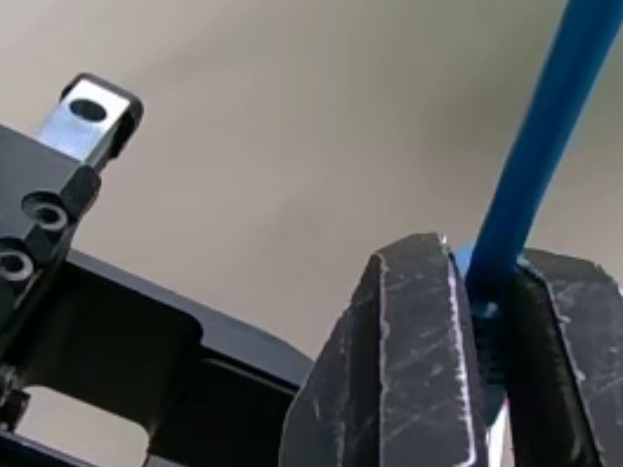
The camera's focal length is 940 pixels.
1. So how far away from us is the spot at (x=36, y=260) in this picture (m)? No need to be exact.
0.11 metres
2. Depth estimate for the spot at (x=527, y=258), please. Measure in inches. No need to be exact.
4 inches
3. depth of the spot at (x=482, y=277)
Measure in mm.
90 millimetres
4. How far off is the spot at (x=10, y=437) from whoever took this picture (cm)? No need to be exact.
11 centimetres
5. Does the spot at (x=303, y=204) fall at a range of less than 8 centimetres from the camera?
no
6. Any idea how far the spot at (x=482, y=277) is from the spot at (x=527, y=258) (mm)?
5 millimetres
